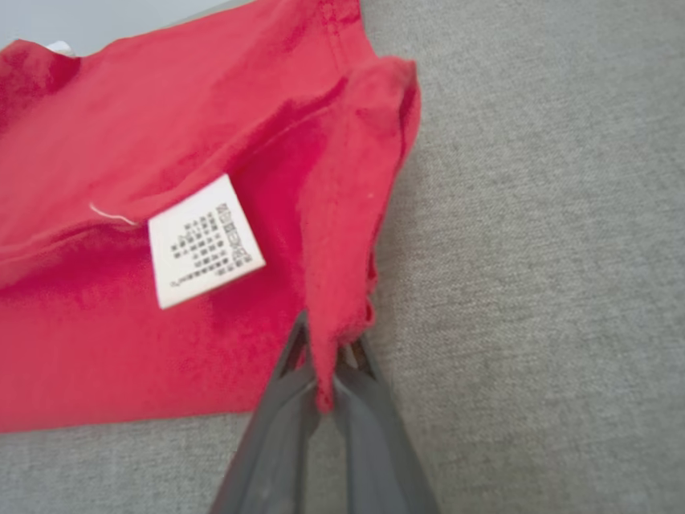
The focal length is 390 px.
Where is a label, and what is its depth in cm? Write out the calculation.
Pixel: (204, 238)
Opposite edges: (152, 261), (246, 219)
Apparent size = √((246 − 152)² + (261 − 219)²) = 103 px
Actual size ≈ 2.7 cm
Distance from the camera = focal length × actual size ÷ apparent size = 390 × 2.7 ÷ 103 = 10.2 cm
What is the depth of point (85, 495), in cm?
10.9
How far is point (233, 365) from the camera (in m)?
0.116
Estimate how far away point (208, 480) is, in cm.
10.2
